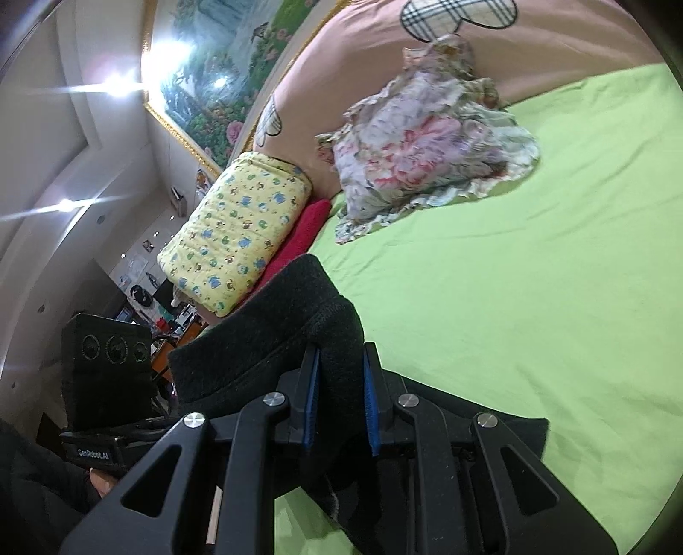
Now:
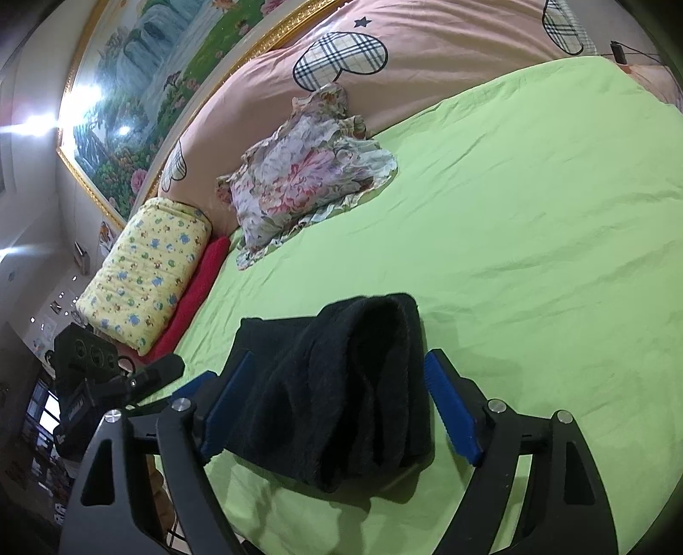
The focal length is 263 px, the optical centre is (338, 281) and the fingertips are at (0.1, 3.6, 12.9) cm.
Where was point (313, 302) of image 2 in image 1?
[419, 318]
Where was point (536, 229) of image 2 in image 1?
out of view
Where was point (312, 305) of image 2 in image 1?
[418, 321]
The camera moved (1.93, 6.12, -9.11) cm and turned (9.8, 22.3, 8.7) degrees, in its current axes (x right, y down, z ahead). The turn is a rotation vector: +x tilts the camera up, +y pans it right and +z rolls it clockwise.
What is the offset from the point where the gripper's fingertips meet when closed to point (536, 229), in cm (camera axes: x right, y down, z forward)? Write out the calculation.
Match in image 1: out of view, so can't triangulate
Depth ≈ 18.0 cm
Right of the camera ≈ 17.5 cm
Down from the camera ≈ -4.6 cm
From the fingertips = (right, down, depth) - fingertips = (17.5, -4.6, 18.0) - (0.1, 3.6, 12.9) = (17.4, -8.2, 5.1) cm
Between the fingers? no
